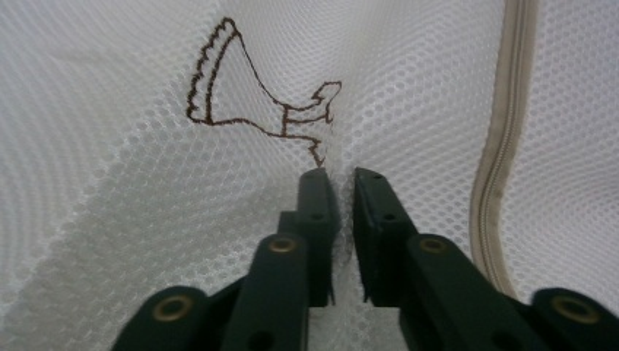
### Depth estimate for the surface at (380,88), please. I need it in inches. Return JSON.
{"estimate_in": 3.9}

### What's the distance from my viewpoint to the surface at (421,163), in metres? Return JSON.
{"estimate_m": 0.104}

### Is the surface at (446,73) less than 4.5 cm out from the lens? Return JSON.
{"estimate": false}

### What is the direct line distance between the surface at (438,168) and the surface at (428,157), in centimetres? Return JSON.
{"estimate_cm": 0.6}

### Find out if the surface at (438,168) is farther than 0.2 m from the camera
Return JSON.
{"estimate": false}

